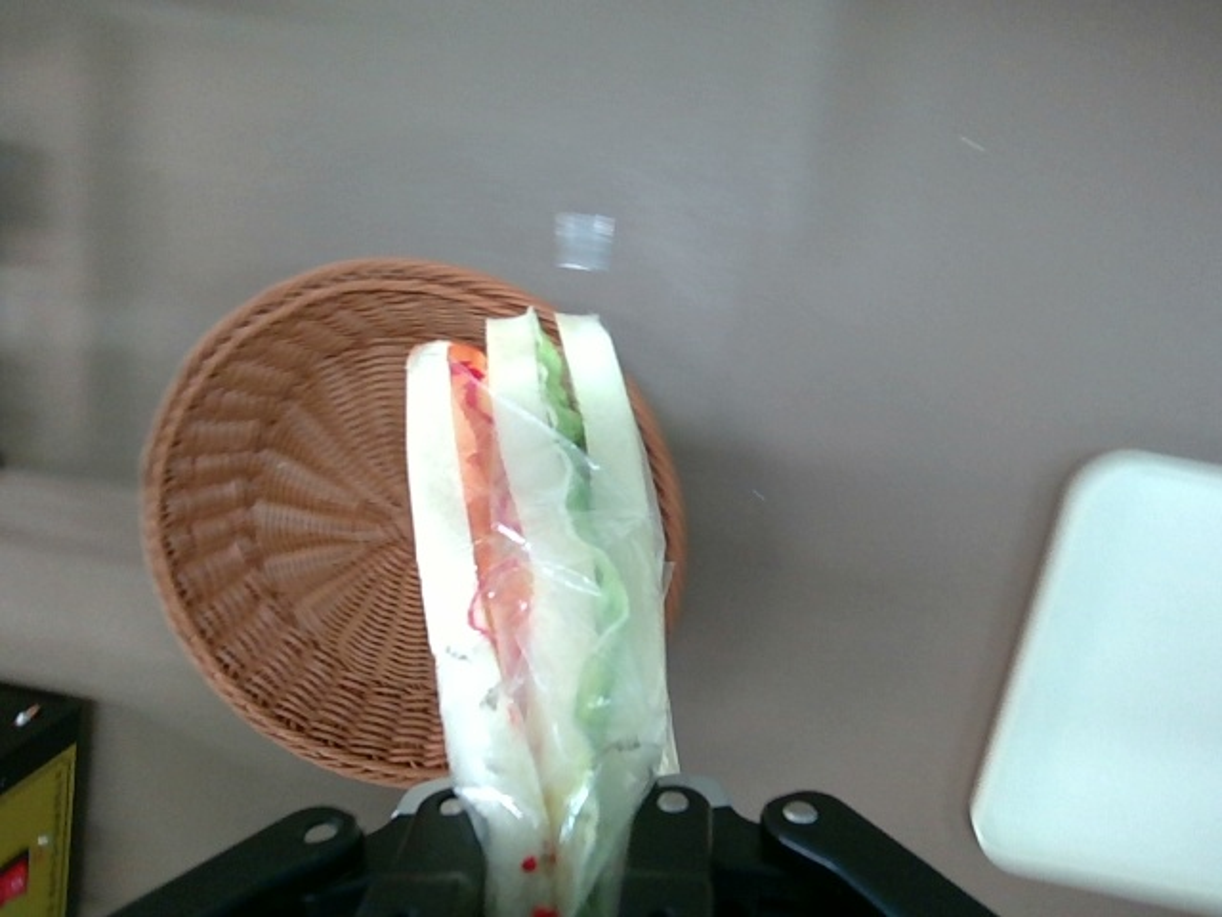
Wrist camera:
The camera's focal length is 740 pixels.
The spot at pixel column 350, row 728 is 4.1 cm above the table.
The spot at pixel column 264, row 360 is 3.6 cm above the table.
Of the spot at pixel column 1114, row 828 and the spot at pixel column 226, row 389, the spot at pixel column 226, row 389 is higher.
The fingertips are 28.3 cm off the table.
